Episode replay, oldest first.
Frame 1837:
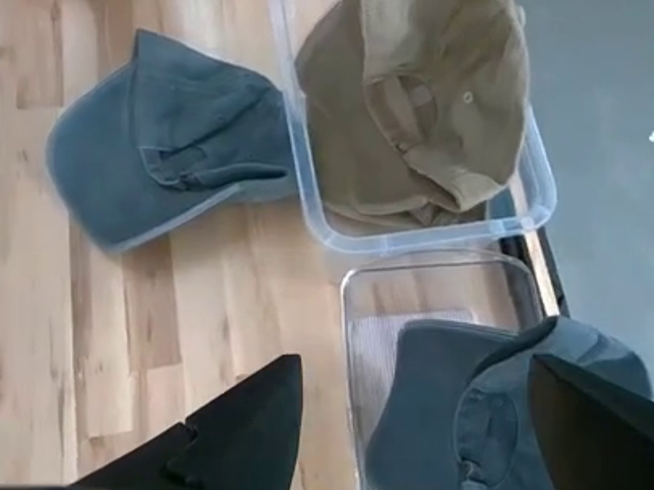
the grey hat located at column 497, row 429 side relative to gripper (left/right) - right
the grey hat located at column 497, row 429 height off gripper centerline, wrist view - 20 cm down
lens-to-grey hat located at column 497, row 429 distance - 41 cm
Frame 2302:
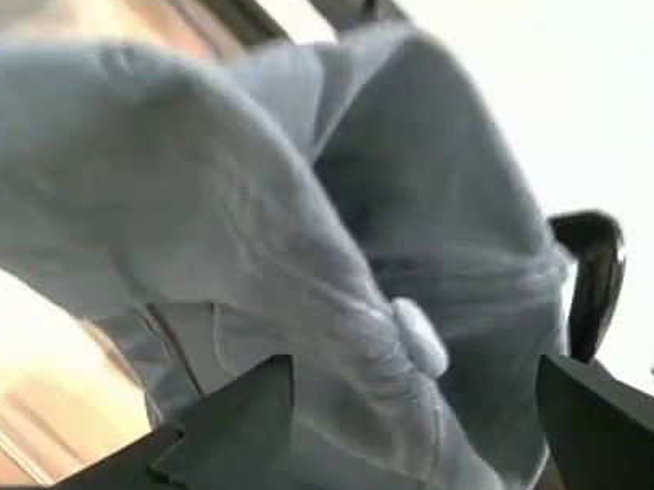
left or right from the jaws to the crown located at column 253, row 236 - left
